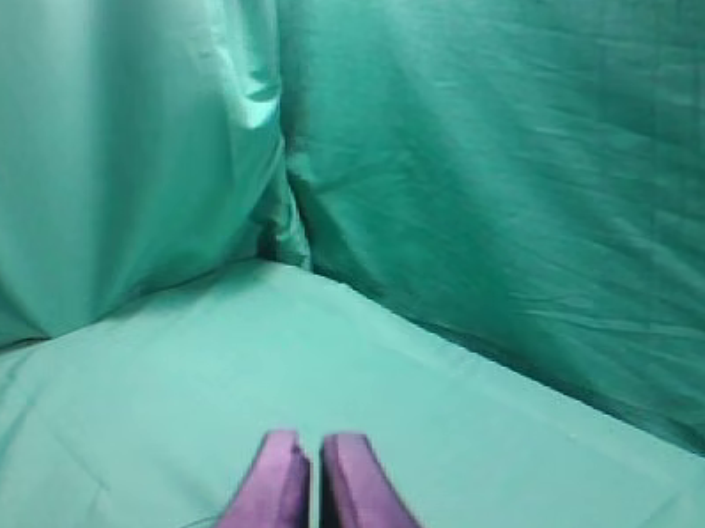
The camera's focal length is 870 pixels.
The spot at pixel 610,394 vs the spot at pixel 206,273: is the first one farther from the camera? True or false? False
